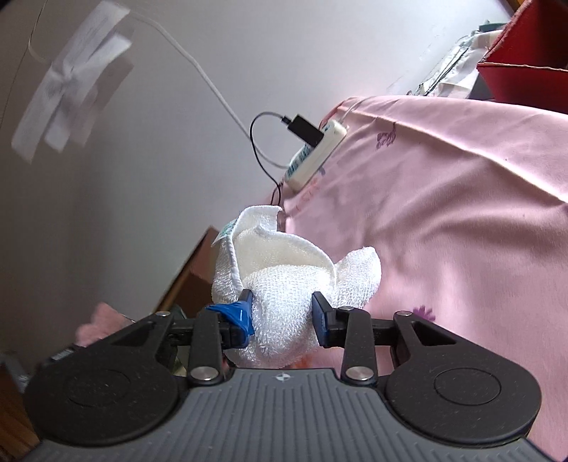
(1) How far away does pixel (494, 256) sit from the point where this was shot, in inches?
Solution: 4.7 inches.
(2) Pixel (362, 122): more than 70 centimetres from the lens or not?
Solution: No.
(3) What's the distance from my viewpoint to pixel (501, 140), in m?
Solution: 0.148 metres.
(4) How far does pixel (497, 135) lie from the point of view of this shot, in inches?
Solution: 6.0 inches.
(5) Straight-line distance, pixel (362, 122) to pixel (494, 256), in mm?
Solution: 397 millimetres.
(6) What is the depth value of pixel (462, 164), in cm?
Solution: 17.6 centimetres.
